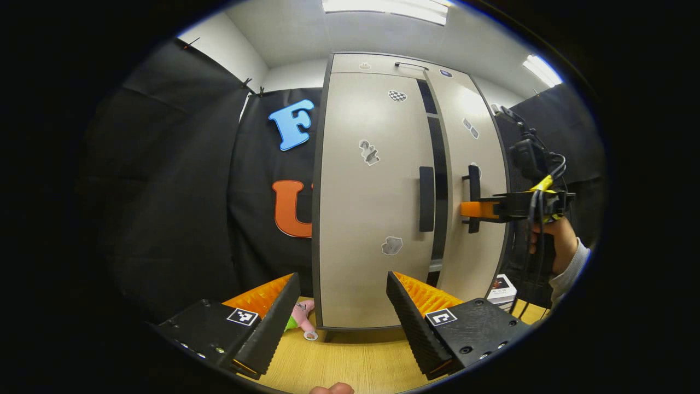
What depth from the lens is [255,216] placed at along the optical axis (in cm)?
70.0

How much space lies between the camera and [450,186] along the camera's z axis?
0.339 metres

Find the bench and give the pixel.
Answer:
(350, 364)

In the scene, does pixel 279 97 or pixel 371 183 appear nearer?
pixel 371 183

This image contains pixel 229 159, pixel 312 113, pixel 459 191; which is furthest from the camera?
pixel 312 113

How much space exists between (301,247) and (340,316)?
1.451 feet

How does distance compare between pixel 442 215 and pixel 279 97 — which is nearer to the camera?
pixel 442 215

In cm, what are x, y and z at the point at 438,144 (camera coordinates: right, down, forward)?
(20.8, -14.3, 34.9)

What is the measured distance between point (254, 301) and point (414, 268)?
337 mm

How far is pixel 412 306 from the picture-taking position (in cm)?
8.3

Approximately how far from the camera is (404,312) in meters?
0.088

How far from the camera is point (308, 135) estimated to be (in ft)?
2.506

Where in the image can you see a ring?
[307,336]

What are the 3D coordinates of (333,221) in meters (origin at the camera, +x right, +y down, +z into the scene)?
(-0.029, 0.050, 0.336)

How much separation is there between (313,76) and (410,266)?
1164 mm

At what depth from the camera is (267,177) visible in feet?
2.408

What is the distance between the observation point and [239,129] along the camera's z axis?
688mm

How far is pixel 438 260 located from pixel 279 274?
693 mm

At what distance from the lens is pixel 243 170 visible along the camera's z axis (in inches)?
27.26
